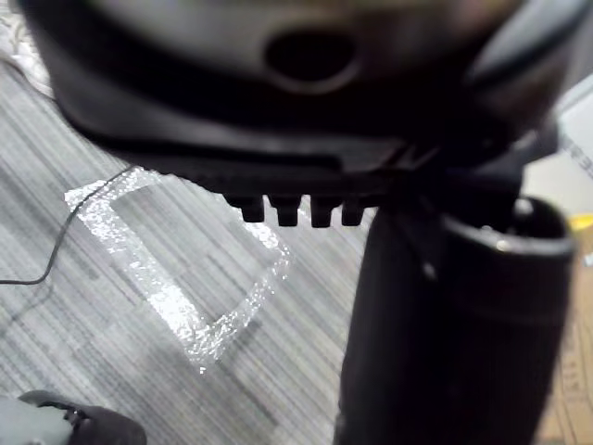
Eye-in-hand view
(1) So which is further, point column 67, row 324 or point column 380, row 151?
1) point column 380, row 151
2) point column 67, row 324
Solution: 2)
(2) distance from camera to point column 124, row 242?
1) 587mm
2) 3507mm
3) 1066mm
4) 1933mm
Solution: 1)
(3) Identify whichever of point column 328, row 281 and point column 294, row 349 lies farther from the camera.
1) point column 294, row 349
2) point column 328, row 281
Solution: 2)
